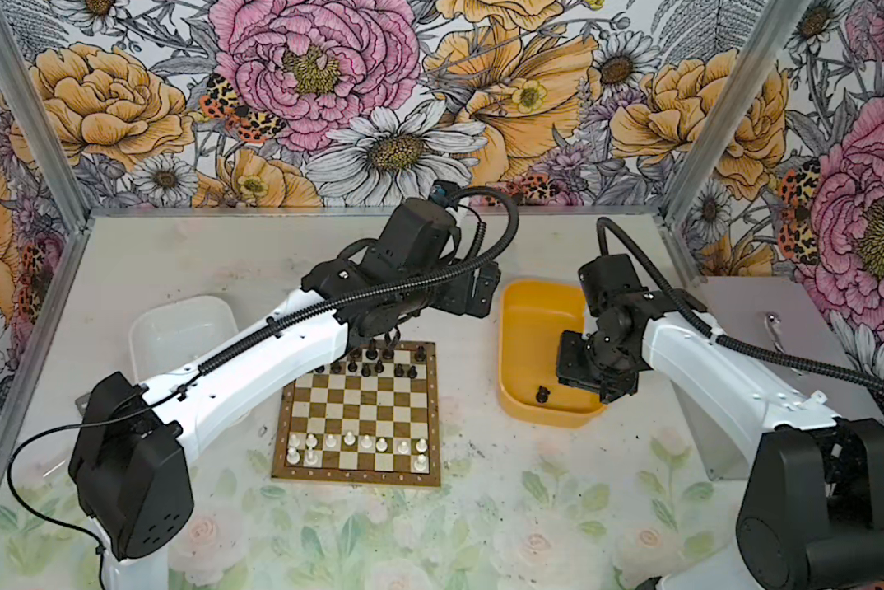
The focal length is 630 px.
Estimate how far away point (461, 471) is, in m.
0.905
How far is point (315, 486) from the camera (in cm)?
88.8
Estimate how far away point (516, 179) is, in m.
1.245
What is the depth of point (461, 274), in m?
0.551
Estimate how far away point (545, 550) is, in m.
0.837
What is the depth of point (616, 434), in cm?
94.4
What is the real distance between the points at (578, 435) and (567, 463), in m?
0.049
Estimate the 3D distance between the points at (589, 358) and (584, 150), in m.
0.547
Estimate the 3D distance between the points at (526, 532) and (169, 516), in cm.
55.2
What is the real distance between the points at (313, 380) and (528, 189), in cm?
60.6
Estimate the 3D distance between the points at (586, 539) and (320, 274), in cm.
56.1
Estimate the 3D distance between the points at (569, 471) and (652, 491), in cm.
11.4
